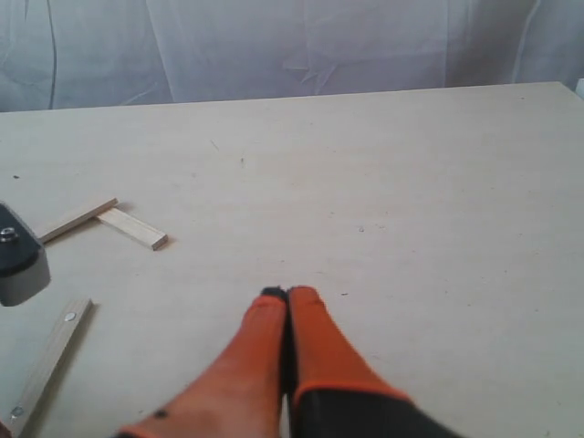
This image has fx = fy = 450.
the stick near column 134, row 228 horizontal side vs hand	Left
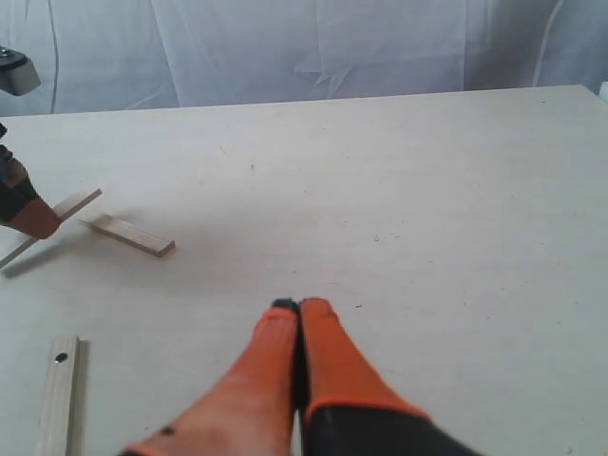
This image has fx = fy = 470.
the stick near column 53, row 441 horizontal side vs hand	Left
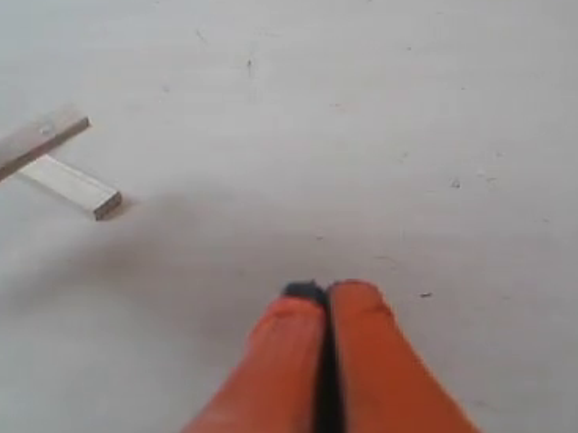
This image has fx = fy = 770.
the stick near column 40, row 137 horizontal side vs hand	Left
